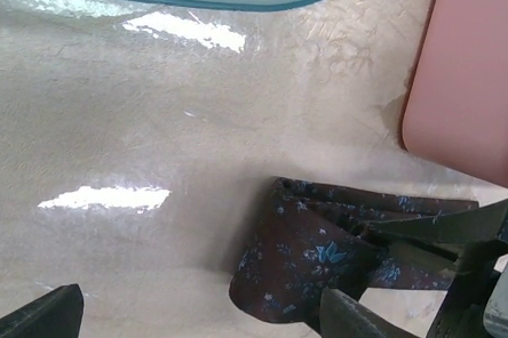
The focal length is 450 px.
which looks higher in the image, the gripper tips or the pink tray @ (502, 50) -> The pink tray @ (502, 50)
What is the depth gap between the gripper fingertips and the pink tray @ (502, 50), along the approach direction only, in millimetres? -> 134 millimetres
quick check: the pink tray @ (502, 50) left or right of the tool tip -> Right
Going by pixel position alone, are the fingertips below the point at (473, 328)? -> No
